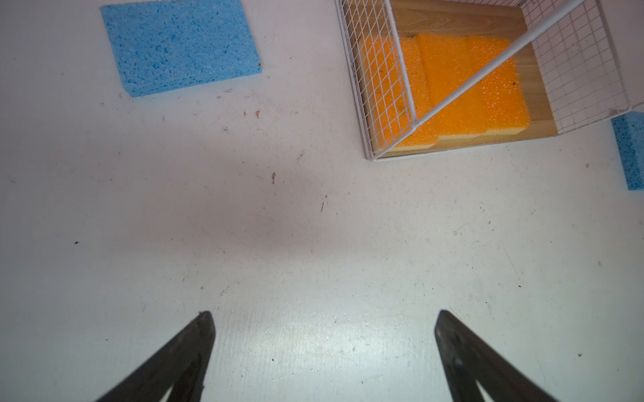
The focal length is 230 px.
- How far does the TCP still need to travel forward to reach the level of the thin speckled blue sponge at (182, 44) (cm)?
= 19.0
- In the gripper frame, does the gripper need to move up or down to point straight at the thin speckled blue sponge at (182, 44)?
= up
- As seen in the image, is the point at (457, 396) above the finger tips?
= no
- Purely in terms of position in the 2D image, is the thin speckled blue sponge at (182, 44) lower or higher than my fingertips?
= higher
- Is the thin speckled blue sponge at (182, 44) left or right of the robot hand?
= left
